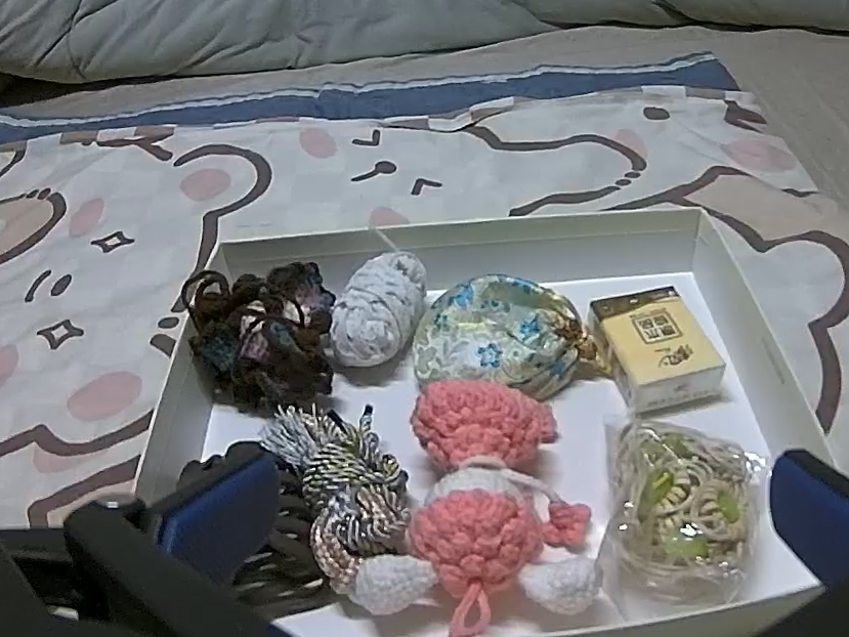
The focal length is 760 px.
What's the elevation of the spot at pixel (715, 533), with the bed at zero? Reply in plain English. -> It's 4.6 centimeters up.
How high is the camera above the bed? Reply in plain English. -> The camera is at 32.5 centimeters.
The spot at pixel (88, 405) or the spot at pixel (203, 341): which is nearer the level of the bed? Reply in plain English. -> The spot at pixel (88, 405) is lower.
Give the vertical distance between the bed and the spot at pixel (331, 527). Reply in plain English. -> It's 3.9 centimeters up.
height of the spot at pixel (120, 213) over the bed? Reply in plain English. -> It's 0.0 centimeters up.
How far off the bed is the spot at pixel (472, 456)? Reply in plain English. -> Its height is 4.9 centimeters.
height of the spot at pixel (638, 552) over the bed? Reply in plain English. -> Its height is 3.5 centimeters.
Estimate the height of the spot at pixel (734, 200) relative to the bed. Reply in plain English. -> It's 1.5 centimeters up.
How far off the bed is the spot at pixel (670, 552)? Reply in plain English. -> It's 4.0 centimeters up.
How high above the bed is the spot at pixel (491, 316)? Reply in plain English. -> It's 3.5 centimeters up.
